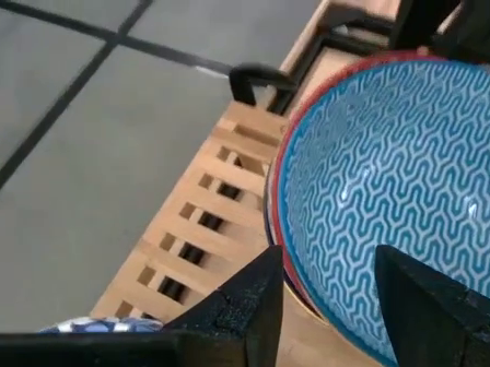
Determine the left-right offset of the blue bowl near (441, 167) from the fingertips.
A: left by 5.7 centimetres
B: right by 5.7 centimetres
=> B
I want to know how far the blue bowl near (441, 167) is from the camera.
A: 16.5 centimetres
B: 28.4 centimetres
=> A
